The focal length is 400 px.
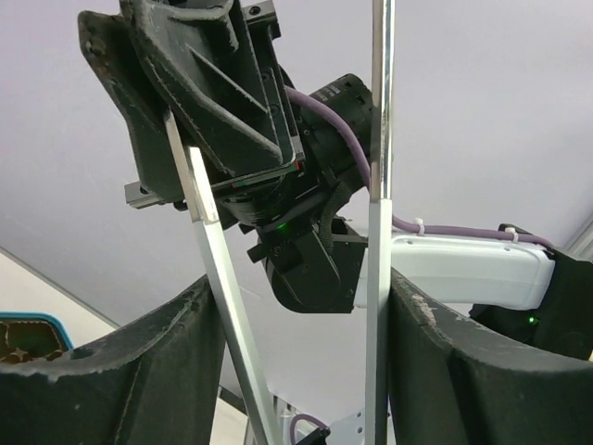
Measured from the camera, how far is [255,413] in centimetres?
11.4

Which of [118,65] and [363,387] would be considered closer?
[118,65]

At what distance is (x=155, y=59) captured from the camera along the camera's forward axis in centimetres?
9.5

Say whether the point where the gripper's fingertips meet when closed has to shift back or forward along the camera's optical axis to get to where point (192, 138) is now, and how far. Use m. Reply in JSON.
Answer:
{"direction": "back", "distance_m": 0.026}

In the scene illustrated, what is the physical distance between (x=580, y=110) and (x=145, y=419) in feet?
2.572

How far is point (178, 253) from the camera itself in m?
0.671

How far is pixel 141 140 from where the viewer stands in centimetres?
12.1

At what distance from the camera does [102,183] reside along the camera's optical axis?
0.649 m

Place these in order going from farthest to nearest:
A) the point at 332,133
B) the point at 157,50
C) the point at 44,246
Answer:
the point at 44,246, the point at 332,133, the point at 157,50

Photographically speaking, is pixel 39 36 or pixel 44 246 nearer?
pixel 39 36

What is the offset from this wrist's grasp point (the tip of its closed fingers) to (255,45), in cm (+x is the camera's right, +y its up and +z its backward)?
(-2.2, 10.4, -4.4)

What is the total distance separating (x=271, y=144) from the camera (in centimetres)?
14.4

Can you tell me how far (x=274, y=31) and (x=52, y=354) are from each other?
1.313 ft

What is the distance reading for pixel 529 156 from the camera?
65.2 cm

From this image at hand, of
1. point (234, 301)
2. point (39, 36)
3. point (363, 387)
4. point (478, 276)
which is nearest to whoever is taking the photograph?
point (234, 301)

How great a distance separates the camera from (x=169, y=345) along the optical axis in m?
0.083

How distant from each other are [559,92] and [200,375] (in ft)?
2.424

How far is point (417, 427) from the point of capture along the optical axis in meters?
0.094

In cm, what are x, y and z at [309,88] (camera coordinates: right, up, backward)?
(2.0, 20.8, -62.1)

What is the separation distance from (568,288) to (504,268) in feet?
0.189

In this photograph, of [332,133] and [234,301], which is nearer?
[234,301]

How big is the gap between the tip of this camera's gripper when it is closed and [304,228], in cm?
11.2

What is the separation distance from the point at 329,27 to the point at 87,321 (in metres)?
0.556

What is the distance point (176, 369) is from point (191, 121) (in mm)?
67

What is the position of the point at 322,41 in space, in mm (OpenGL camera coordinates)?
(41, 277, -609)

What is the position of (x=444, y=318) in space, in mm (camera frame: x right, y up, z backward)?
(35, -23, -93)

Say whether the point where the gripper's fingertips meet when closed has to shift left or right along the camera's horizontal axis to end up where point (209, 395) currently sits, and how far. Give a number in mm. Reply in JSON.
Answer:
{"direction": "left", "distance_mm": 27}
